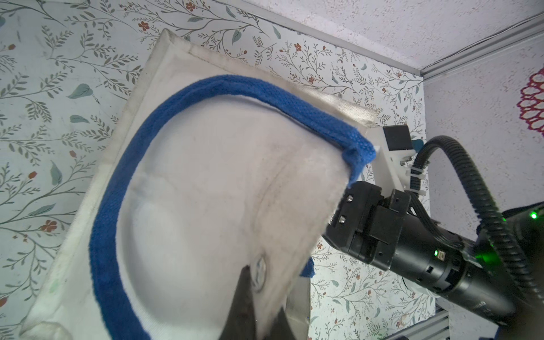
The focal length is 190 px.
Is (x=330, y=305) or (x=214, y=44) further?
(x=330, y=305)

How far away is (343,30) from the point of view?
1.622 feet

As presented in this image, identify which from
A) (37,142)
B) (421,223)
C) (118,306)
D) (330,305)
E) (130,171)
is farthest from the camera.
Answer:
(330,305)

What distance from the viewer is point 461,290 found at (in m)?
0.151

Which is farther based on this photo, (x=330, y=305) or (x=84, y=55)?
(x=330, y=305)

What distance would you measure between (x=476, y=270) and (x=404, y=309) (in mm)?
527

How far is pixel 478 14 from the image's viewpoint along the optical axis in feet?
1.498

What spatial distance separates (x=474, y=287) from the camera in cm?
15.0

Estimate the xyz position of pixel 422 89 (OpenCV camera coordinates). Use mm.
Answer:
(518, -234, 601)

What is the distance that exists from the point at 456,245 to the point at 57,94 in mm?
495

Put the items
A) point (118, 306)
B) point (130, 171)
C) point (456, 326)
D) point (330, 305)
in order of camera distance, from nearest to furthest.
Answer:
1. point (118, 306)
2. point (130, 171)
3. point (330, 305)
4. point (456, 326)

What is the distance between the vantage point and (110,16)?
0.303 metres

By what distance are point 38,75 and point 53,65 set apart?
0.024 m

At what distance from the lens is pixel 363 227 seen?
0.543 feet

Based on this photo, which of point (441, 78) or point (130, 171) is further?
point (441, 78)

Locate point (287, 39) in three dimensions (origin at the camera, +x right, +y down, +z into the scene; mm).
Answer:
(63, -270, 422)

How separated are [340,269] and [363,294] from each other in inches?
4.08

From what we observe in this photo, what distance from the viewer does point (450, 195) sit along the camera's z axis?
610 mm

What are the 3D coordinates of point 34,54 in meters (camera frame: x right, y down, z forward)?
(-0.318, -0.153, 0.267)

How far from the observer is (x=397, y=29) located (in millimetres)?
497

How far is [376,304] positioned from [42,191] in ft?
2.322

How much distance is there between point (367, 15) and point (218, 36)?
0.368 meters

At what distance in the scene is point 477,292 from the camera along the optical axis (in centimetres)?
14.9
